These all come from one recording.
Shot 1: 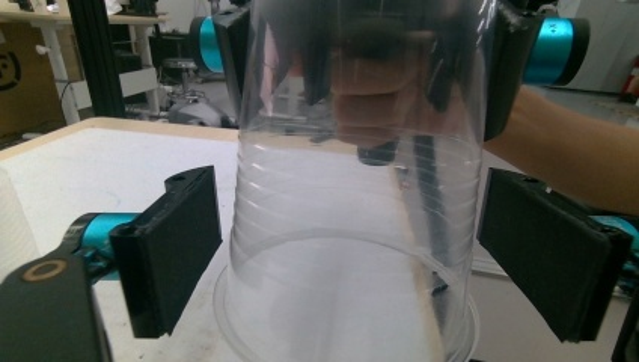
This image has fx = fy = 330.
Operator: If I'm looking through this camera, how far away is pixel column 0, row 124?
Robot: 1.94 meters
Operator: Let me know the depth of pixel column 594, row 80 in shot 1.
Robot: 3.83 meters
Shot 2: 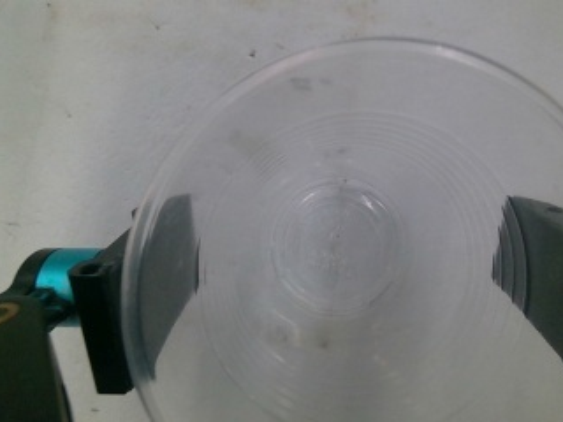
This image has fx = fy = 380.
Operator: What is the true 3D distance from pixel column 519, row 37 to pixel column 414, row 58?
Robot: 0.05 meters
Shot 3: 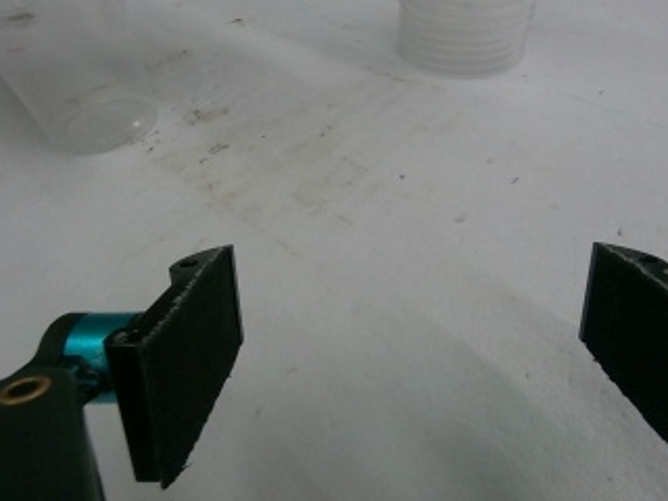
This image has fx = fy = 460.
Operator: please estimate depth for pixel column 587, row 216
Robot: 0.16 meters
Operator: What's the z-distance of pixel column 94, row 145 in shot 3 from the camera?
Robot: 0.21 meters
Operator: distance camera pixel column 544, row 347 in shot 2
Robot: 0.13 meters
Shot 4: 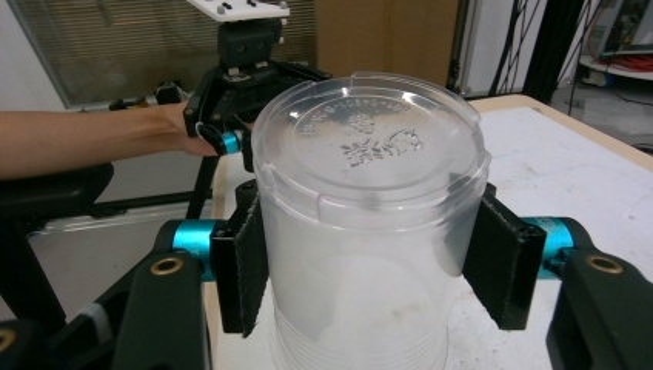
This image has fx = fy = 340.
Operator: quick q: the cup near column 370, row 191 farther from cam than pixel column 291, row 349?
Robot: no
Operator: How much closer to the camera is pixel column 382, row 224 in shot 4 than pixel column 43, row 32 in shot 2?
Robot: 0.08 meters
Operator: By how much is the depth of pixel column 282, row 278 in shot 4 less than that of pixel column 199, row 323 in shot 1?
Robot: 0.14 meters
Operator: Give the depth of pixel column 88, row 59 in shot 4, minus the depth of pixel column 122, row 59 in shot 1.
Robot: -0.36 meters
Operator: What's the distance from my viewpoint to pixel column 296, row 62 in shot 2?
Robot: 0.15 meters
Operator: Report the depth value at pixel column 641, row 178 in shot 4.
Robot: 0.39 meters
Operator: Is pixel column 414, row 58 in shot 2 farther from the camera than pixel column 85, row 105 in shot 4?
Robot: no
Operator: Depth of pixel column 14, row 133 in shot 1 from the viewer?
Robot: 2.01 meters
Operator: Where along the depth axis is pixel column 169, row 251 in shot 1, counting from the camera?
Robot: 0.07 meters
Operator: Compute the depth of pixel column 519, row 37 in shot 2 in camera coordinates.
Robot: 0.14 meters
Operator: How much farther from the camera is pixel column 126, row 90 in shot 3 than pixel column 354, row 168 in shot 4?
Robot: 0.13 meters
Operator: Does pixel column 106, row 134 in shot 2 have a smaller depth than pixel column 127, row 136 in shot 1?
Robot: yes
